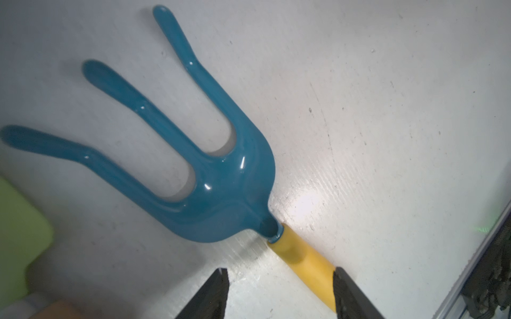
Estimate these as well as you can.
Question: How far should the hand move laterally to line up with the handle located at <307, 262>?
Answer: 25mm right

Question: How much more must the gripper move forward for its fingers to be level with the handle located at <307, 262>?
Answer: approx. 15mm

